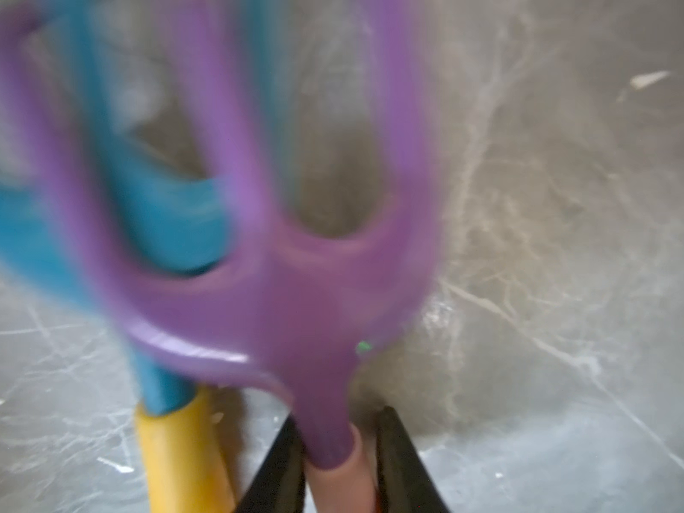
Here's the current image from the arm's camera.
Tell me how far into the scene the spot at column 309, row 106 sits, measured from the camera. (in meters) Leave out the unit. 0.073
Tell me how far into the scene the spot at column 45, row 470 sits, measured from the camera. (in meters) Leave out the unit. 0.099
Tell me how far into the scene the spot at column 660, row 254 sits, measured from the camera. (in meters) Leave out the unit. 0.085
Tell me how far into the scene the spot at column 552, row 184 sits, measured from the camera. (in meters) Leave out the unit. 0.079
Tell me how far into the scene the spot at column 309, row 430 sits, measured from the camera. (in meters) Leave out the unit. 0.071
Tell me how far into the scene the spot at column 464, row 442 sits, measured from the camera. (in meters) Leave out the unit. 0.100
